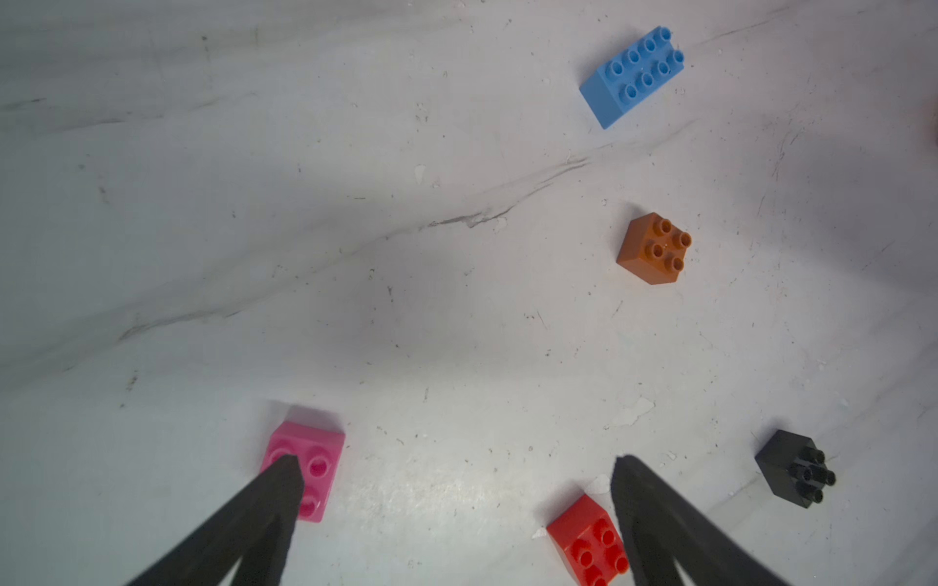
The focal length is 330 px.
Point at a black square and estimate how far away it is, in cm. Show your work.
Pixel: (794, 468)
Endpoints: (775, 494), (815, 445)
Size in the image = √((815 − 775)² + (494 − 445)²) = 63 px
Actual size ≈ 4.2 cm
Distance from the camera = focal length × actual size ÷ size in the image = 330 × 4.2 ÷ 63 = 22.0 cm
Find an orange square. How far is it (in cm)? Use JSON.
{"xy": [655, 248], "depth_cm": 20.4}
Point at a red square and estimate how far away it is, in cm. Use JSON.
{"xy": [589, 539], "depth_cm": 17.9}
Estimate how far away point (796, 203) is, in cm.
26.8
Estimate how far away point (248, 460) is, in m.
0.159
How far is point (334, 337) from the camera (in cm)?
17.2
